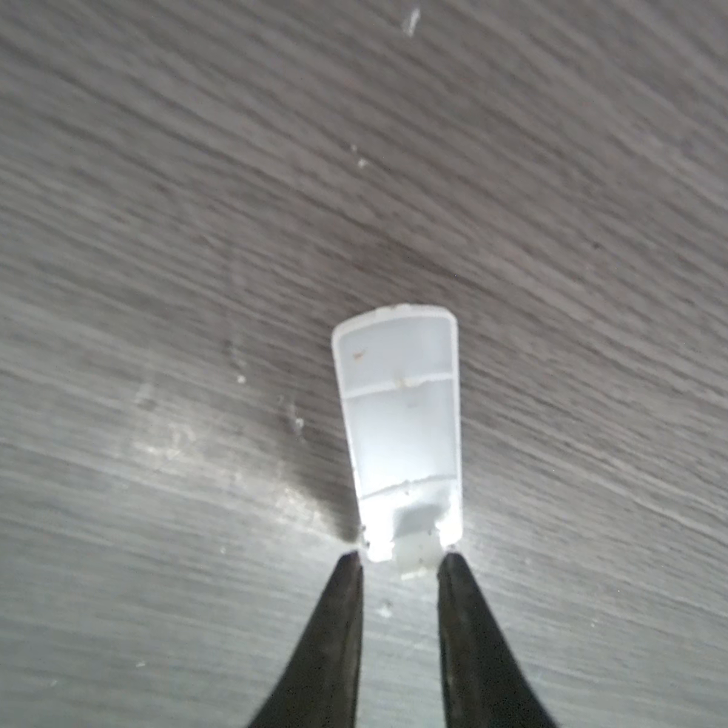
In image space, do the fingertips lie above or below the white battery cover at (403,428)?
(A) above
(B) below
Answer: (B)
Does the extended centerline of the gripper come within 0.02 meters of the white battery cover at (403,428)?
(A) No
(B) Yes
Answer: (A)
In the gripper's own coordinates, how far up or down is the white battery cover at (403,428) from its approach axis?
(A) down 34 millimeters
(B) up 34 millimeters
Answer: (B)
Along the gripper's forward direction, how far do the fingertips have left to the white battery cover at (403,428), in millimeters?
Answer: 10 millimeters
